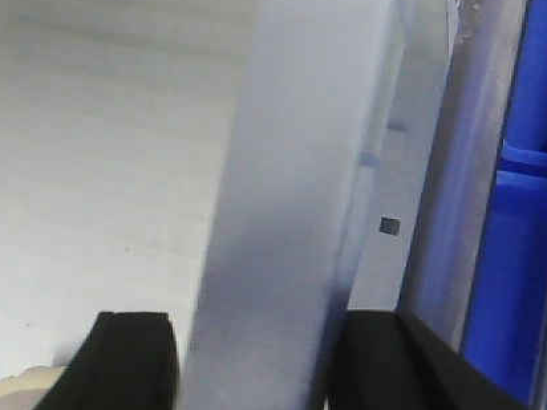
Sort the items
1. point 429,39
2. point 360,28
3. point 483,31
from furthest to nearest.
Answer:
point 483,31, point 429,39, point 360,28

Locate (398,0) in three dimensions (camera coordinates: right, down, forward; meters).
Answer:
(0.018, -0.029, 0.092)

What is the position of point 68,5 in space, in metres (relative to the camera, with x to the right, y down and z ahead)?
(-0.110, -0.107, 0.347)

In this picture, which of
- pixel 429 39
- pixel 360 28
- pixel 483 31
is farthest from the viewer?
pixel 483 31

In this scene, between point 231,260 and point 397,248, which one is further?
point 397,248

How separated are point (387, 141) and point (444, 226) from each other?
61mm

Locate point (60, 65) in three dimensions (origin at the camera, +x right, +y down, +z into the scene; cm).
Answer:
(-11.4, -7.5, 34.7)

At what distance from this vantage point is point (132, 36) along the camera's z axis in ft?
1.109

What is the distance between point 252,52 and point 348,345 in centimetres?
4.7

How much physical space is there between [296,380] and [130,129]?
26.5 cm

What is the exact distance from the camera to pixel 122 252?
0.335 metres

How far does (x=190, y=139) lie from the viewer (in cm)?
33.0

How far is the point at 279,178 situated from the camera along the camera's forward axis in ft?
0.302

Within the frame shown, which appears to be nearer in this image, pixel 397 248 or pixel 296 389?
pixel 296 389

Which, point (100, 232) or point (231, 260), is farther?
point (100, 232)

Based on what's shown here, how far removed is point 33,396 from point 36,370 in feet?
0.059

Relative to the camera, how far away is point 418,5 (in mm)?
195

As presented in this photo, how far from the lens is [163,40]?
334 mm

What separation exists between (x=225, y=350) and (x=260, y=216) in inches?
0.75

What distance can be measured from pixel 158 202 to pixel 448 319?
15.2 cm

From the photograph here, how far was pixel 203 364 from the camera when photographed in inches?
3.55

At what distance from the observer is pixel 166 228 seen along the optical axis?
0.330 meters

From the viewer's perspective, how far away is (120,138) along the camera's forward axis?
1.110ft
